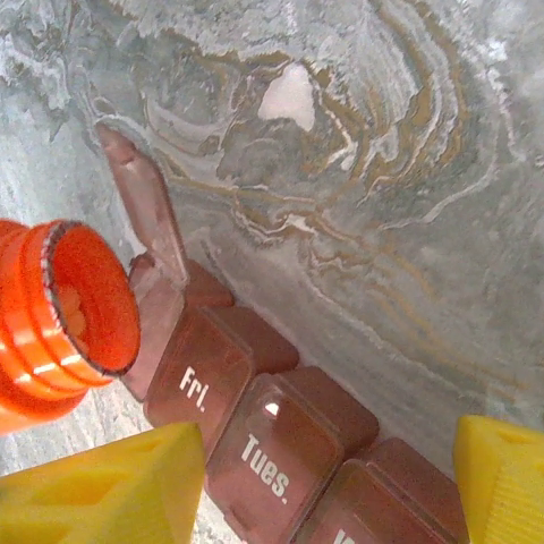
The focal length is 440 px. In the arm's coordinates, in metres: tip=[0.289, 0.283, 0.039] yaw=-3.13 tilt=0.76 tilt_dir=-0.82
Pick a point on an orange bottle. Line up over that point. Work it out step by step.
Orange bottle: at (48, 312)
Where the gripper would land: (345, 431)
Offset right in the picture ≈ -0.045 m
Offset up in the picture ≈ 0.028 m
Picture right, in the arm's axes = (cos(yaw), sin(yaw)) = (cos(-3.13), sin(-3.13)) = (-1.000, -0.012)
Picture up, in the arm's axes = (-sin(yaw), cos(yaw)) = (0.012, -1.000)
Move = offset right × picture right + offset up × picture up = -0.045 × (-1.000, -0.012) + 0.028 × (0.012, -1.000) = (0.045, -0.027) m
Target = tip + move = (0.289, 0.283) + (0.045, -0.027) = (0.334, 0.256) m
Length of the move = √(0.045² + (-0.027)²) = 0.052 m
Lined up before moving (within 0.02 m)? 0.052 ≥ 0.02, so no
